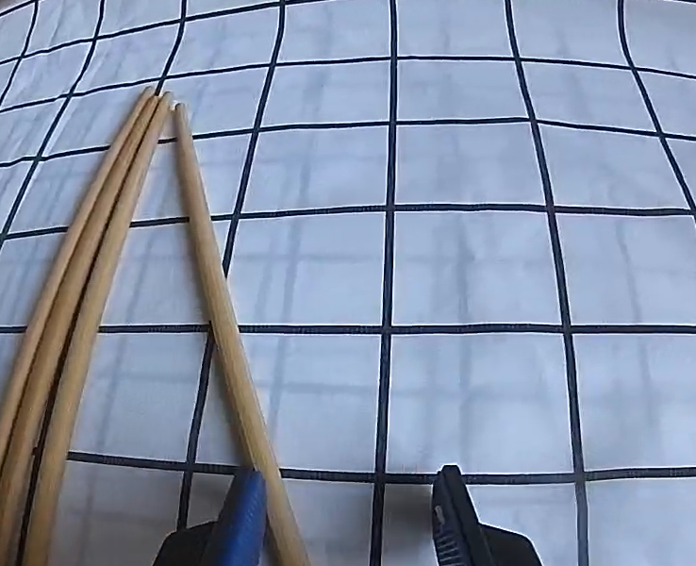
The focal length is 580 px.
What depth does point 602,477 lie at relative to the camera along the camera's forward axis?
120mm

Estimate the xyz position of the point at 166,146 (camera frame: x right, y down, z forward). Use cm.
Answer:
(-6.5, -5.0, 19.9)

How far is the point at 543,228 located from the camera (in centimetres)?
16.0

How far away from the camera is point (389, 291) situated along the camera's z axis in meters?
0.15

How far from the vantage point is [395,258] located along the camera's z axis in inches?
6.33

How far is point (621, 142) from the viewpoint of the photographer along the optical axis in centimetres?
17.6

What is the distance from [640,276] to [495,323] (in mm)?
46

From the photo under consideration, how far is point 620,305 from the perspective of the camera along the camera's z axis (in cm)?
14.4

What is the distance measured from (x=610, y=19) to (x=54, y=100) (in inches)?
9.48

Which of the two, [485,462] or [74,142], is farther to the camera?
[74,142]

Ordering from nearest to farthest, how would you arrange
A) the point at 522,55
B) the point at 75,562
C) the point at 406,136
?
the point at 75,562
the point at 406,136
the point at 522,55

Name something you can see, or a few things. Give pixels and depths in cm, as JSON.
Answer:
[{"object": "dark blue grid", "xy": [555, 238], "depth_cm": 15.8}]

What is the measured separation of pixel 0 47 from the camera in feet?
0.85

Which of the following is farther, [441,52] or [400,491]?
[441,52]

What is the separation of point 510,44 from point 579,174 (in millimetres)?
73

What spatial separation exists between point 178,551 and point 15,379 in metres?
0.10

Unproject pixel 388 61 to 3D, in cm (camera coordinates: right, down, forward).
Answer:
(1.5, -8.5, 21.1)

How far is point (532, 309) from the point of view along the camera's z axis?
0.15m
